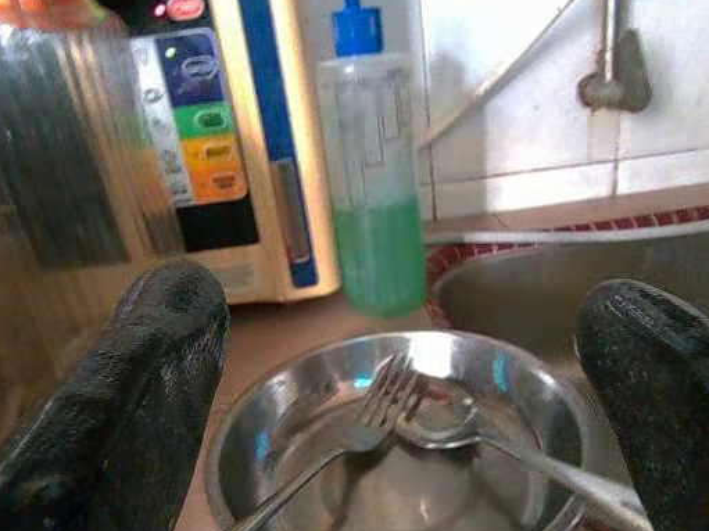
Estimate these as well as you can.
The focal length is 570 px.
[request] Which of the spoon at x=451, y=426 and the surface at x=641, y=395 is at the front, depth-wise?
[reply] The surface at x=641, y=395.
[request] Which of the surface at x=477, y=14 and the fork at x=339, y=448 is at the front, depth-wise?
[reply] The fork at x=339, y=448.
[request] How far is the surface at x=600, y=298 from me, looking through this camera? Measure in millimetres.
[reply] ~97 mm.
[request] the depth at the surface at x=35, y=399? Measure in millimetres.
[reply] ~299 mm.
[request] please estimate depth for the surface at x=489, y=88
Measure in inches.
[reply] ~20.0 in.
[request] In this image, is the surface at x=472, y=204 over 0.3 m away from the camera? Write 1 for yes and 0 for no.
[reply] 1
